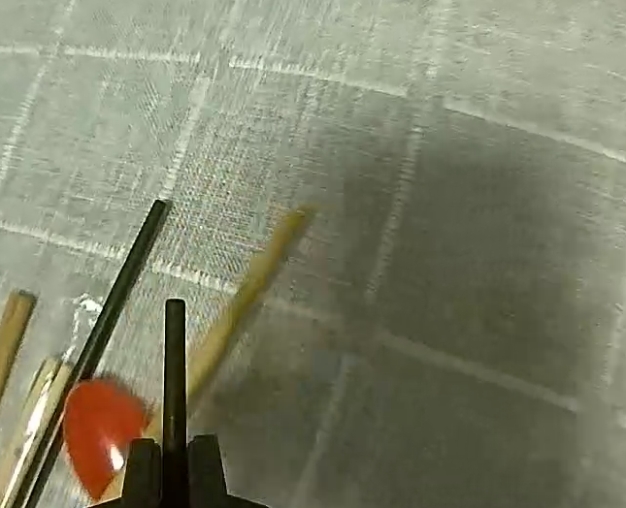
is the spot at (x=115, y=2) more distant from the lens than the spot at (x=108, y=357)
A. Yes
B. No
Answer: A
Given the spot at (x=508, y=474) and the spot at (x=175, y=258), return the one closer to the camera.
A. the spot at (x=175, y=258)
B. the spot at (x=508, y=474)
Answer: B
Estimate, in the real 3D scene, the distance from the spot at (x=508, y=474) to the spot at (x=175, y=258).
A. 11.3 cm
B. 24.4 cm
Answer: A
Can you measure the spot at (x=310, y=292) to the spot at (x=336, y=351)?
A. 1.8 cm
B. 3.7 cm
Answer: A
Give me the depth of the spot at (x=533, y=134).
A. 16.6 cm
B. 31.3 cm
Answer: A
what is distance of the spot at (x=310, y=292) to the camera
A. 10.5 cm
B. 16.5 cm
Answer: B
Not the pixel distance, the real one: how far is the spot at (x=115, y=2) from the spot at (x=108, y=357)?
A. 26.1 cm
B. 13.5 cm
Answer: B
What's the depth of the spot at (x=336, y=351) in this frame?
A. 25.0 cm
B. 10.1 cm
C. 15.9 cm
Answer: C
